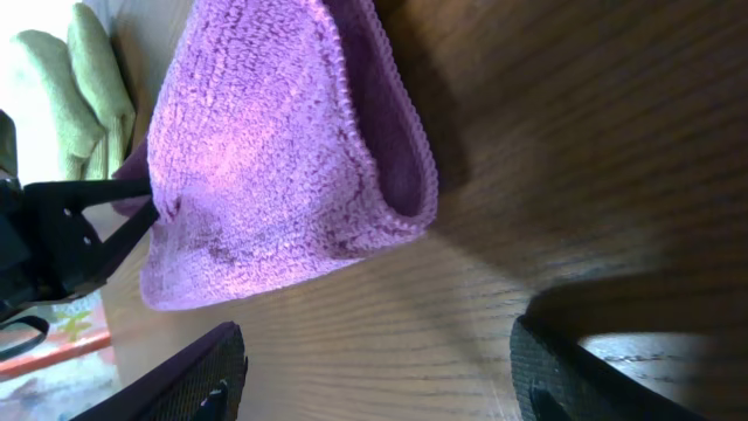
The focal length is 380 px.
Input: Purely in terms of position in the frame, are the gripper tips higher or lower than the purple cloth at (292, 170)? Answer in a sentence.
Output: The gripper tips are lower in the frame.
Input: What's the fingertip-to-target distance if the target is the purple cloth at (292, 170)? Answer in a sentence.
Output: The distance from the fingertips to the purple cloth at (292, 170) is 69 mm.
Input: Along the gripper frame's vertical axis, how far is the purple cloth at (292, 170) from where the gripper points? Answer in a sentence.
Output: The TCP, moving up or down in the gripper's frame to center on the purple cloth at (292, 170), needs to go 27 mm up.
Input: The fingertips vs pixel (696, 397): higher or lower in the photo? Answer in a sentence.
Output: In the photo, the fingertips appear higher than pixel (696, 397).
